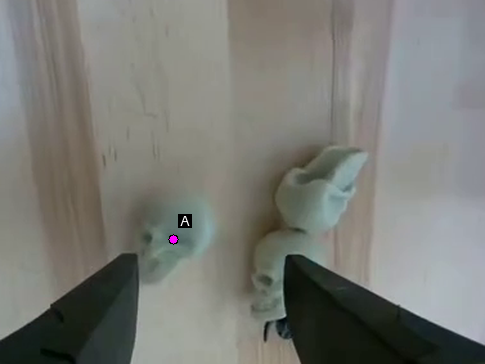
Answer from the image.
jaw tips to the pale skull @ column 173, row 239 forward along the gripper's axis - 0.02 m
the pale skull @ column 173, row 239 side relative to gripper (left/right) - left
